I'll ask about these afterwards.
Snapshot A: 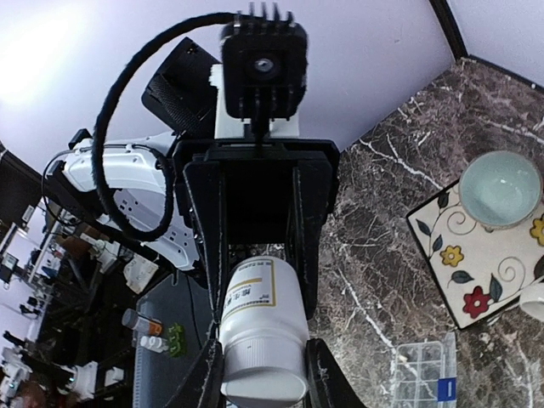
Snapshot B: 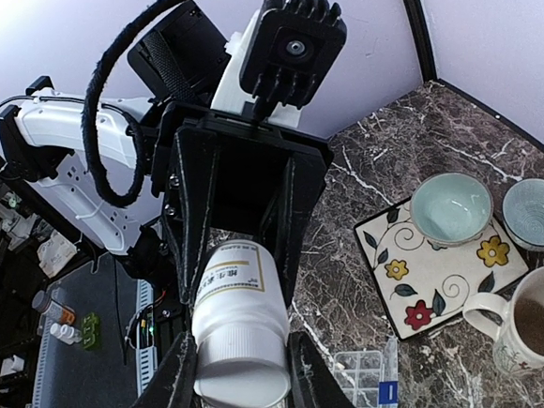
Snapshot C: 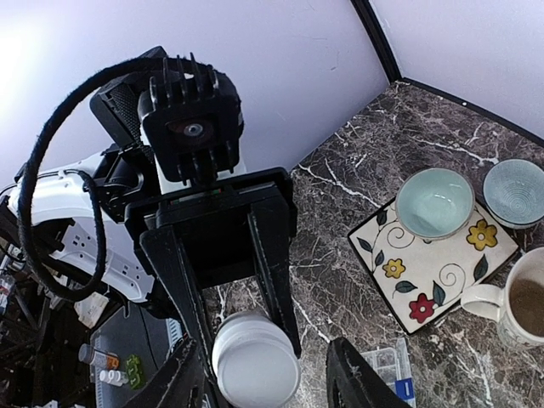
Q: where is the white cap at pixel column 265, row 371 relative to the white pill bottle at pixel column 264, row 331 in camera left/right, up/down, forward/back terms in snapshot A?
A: Right 0.1 centimeters, then down 0.9 centimeters, then back 1.0 centimeters
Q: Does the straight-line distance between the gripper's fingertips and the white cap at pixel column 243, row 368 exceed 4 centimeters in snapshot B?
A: No
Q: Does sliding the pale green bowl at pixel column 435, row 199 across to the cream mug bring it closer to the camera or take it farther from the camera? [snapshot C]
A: Closer
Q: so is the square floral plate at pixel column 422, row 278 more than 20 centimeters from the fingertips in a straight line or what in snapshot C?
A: Yes
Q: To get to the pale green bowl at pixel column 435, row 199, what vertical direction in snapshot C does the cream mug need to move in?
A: Up
